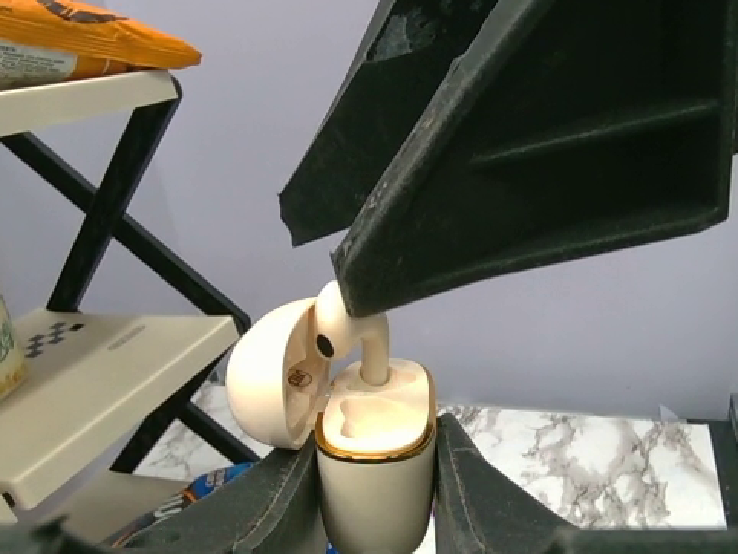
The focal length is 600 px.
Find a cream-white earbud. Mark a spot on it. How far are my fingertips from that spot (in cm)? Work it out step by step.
Where the fingertips would meet: pixel (382, 428), depth ≈ 14.9 cm
Cream-white earbud: pixel (340, 331), depth ≈ 12.6 cm
Ahead = object depth − fingertip depth = 12.6 − 14.9 = -2.3 cm
Right of the fingertips ≈ -0.8 cm
Down from the fingertips ≈ -2.3 cm
Total distance = √(ahead² + right² + down²) = √((-2.3)² + (-0.8)² + (-2.3)²) = 3.3 cm
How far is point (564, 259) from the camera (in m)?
0.12
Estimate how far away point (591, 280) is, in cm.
70.9
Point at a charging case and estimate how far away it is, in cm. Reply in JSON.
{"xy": [375, 430], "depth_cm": 11.2}
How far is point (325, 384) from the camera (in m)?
0.13
